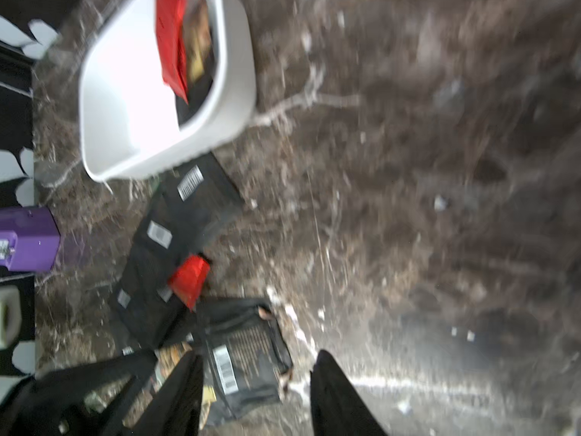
Operator: If the red sachet near x=186, y=280 slides right in the image, does the sideways gap between it and the purple metronome get smaller?
Robot: no
Operator: In a mirror-image copy of this photo, is the purple metronome to the right or left of the red sachet near x=186, y=280?
Robot: right
Operator: Would panning the wrist camera slightly left bring the white storage box near x=135, y=142 nearer the image centre?
Robot: yes
